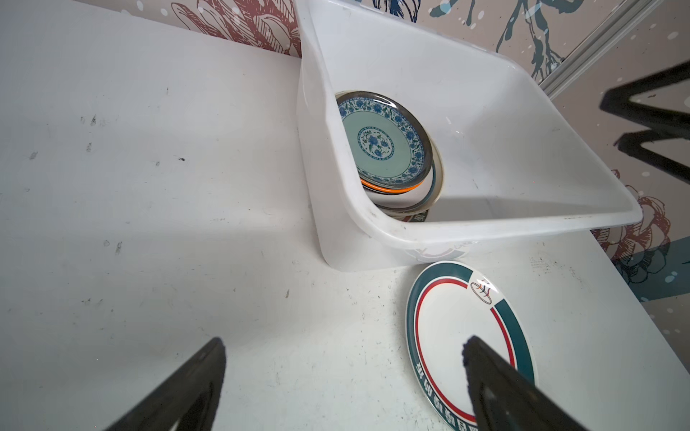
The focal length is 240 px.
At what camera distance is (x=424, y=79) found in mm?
413

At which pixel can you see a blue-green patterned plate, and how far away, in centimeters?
(381,140), 33.5 centimeters

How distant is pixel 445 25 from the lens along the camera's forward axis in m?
0.504

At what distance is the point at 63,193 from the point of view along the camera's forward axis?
0.226 metres

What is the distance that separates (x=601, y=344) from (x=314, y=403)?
0.454m

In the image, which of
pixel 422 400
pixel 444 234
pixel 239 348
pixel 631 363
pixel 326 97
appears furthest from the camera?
pixel 631 363

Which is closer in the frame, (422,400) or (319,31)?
(422,400)

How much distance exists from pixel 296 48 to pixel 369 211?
0.452 meters

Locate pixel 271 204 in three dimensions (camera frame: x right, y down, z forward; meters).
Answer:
(-0.088, -0.007, 0.297)

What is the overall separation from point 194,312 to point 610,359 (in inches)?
22.50

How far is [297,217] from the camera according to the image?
0.985 ft

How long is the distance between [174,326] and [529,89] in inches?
23.27

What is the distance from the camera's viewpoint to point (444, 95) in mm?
450

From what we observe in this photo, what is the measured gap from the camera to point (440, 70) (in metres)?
0.406

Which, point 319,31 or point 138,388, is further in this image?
point 319,31

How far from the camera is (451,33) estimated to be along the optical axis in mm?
519

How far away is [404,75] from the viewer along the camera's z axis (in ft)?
1.303

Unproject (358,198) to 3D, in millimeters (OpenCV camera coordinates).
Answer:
(10, -7, 154)
